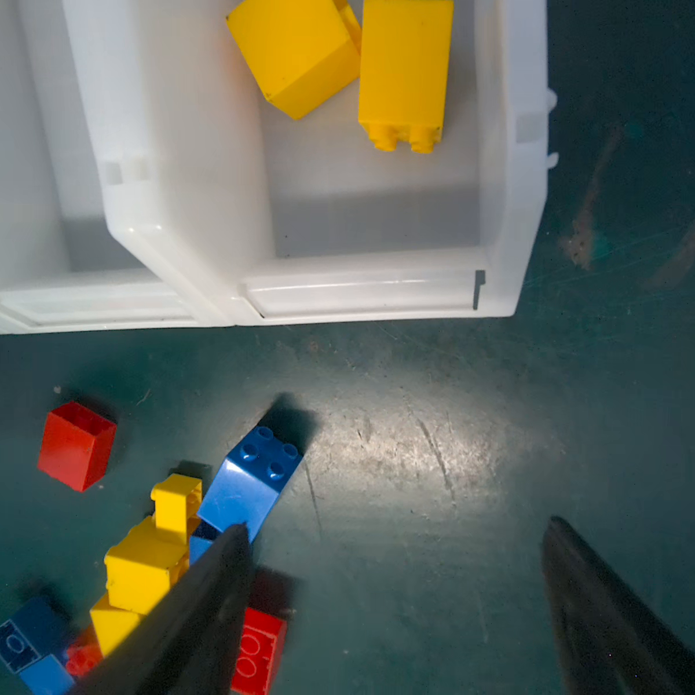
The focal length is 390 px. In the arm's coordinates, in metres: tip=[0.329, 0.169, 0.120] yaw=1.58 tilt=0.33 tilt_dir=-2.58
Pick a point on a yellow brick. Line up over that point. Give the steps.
Yellow brick: pixel (147, 560)
Spot straight below the gripper: (418, 387)
Gap right in the image ≈ -0.146 m
Gap up in the image ≈ -0.093 m
Image right, in the arm's axes = (cos(yaw), sin(yaw)) = (cos(1.58), sin(1.58)) = (-0.009, 1.000)
Image up, in the arm's axes = (-sin(yaw), cos(yaw)) = (-1.000, -0.009)
Move = gap right · image right + gap up · image up = -0.146 · (-0.009, 1.000) + (-0.093) · (-1.000, -0.009) = (0.094, -0.145) m
New position = tip + move = (0.329, 0.169) + (0.094, -0.145) = (0.423, 0.024) m
Distance to move = √(0.094² + (-0.145)²) = 0.173 m
Lined up before the move (within 0.02 m)? 0.173 ≥ 0.02, so no
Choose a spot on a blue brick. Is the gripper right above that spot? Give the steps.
Blue brick: pixel (263, 461)
Spot straight below the gripper: (418, 387)
Gap right in the image ≈ -0.076 m
Gap up in the image ≈ -0.034 m
Image right, in the arm's axes = (cos(yaw), sin(yaw)) = (cos(1.58), sin(1.58)) = (-0.009, 1.000)
Image up, in the arm's axes = (-sin(yaw), cos(yaw)) = (-1.000, -0.009)
Move = gap right · image right + gap up · image up = -0.076 · (-0.009, 1.000) + (-0.034) · (-1.000, -0.009) = (0.035, -0.076) m
New position = tip + move = (0.329, 0.169) + (0.035, -0.076) = (0.364, 0.093) m
Distance to move = √(0.035² + (-0.076)²) = 0.084 m
Lined up (within 0.02 m)? 0.084 ≥ 0.02, so no
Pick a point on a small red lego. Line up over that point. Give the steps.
Small red lego: pixel (77, 440)
Spot straight below the gripper: (418, 387)
Gap right in the image ≈ -0.193 m
Gap up in the image ≈ -0.036 m
Image right, in the arm's axes = (cos(yaw), sin(yaw)) = (cos(1.58), sin(1.58)) = (-0.009, 1.000)
Image up, in the arm's axes = (-sin(yaw), cos(yaw)) = (-1.000, -0.009)
Move = gap right · image right + gap up · image up = -0.193 · (-0.009, 1.000) + (-0.036) · (-1.000, -0.009) = (0.038, -0.193) m
New position = tip + move = (0.329, 0.169) + (0.038, -0.193) = (0.367, -0.024) m
Distance to move = √(0.038² + (-0.193)²) = 0.197 m
Lined up before the move (within 0.02 m)? 0.197 ≥ 0.02, so no
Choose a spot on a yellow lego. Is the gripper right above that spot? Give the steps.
Yellow lego: pixel (405, 39)
Spot straight below the gripper: (418, 387)
Gap right in the image ≈ -0.004 m
Gap up in the image ≈ 0.134 m
Image right, in the arm's axes = (cos(yaw), sin(yaw)) = (cos(1.58), sin(1.58)) = (-0.009, 1.000)
Image up, in the arm's axes = (-sin(yaw), cos(yaw)) = (-1.000, -0.009)
Move = gap right · image right + gap up · image up = -0.004 · (-0.009, 1.000) + 0.134 · (-1.000, -0.009) = (-0.134, -0.005) m
New position = tip + move = (0.329, 0.169) + (-0.134, -0.005) = (0.195, 0.164) m
Distance to move = √((-0.134)² + (-0.005)²) = 0.134 m
Lined up (within 0.02 m)? 0.134 ≥ 0.02, so no
